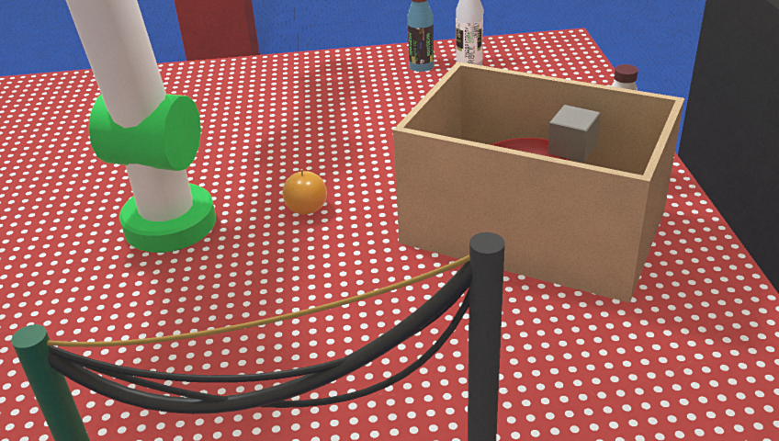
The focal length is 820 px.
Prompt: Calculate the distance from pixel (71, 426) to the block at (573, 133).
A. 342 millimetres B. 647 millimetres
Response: B. 647 millimetres

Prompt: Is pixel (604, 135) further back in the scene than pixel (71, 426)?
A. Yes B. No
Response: A. Yes

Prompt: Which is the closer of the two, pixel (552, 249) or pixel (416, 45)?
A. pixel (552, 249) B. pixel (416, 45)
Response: A. pixel (552, 249)

